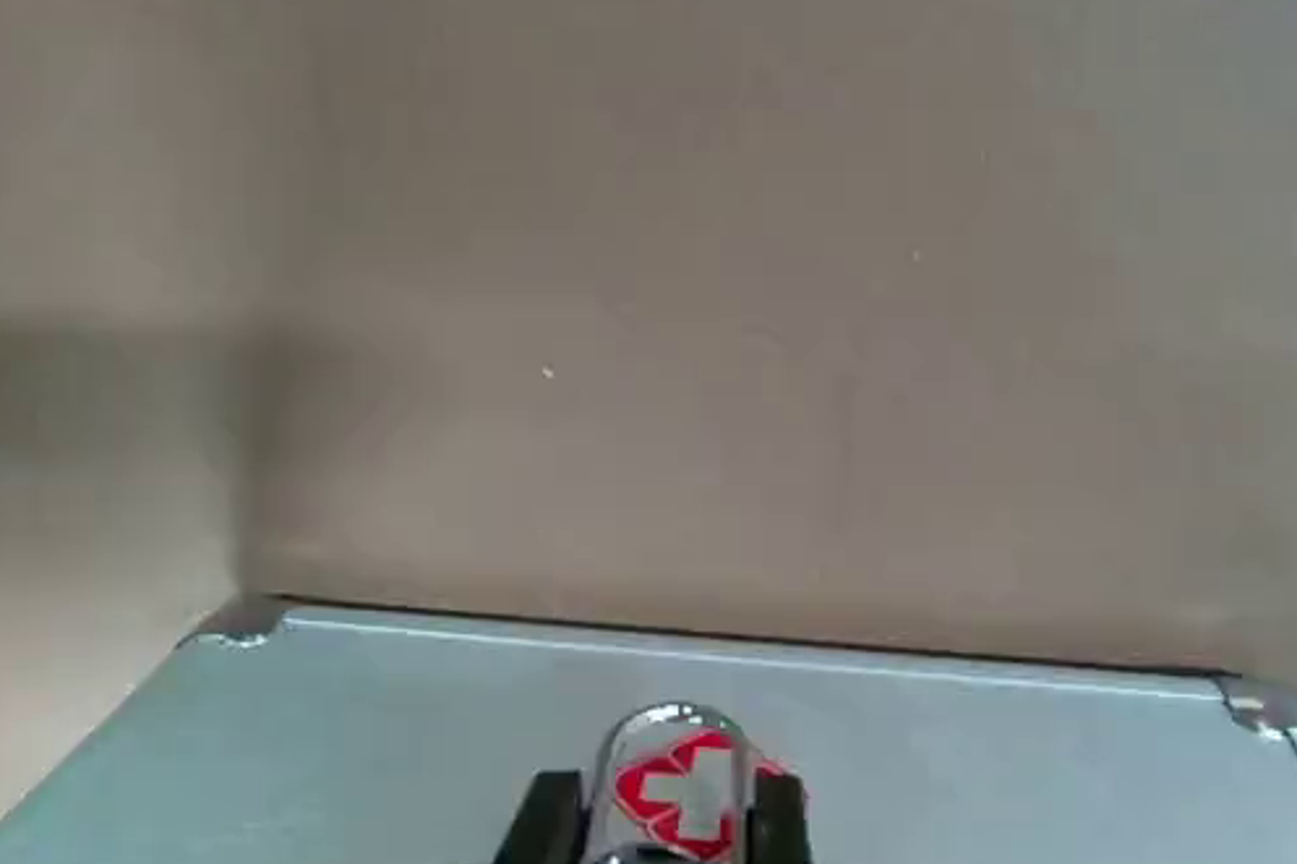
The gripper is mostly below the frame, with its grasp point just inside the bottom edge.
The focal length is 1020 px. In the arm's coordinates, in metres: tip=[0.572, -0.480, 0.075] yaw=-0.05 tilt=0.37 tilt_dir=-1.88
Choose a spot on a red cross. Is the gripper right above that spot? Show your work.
Red cross: at (682, 789)
Spot straight below the gripper: (673, 817)
Gap right in the image: about 0.000 m
Gap up in the image: about -0.001 m
Image right, in the arm's axes = (cos(yaw), sin(yaw)) = (cos(-0.05), sin(-0.05)) = (0.999, -0.050)
Image up, in the arm's axes = (-sin(yaw), cos(yaw)) = (0.050, 0.999)
Move = gap right * image right + gap up * image up = 0.000 * (0.999, -0.050) + (-0.001) * (0.050, 0.999) = (0.000, -0.001) m
Target = tip + move = (0.572, -0.480) + (0.000, -0.001) = (0.572, -0.481) m
Length of the move = sqrt(0.000^2 + (-0.001)^2) = 0.001 m
Lined up (within 0.02 m)? 0.001 < 0.02, so yes
